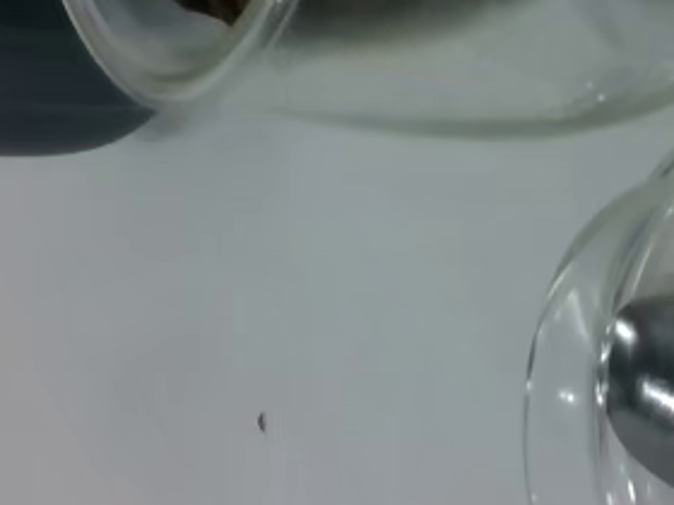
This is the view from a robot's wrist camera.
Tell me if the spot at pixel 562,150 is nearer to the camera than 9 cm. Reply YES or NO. NO.
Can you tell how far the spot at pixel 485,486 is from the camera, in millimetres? 255 mm.
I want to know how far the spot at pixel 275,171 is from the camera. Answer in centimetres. 32.0 cm.
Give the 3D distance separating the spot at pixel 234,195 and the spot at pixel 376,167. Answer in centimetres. 6.8 cm.
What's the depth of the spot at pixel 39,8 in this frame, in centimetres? 31.0 cm.
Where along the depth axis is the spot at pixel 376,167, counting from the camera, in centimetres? 28.0 cm.
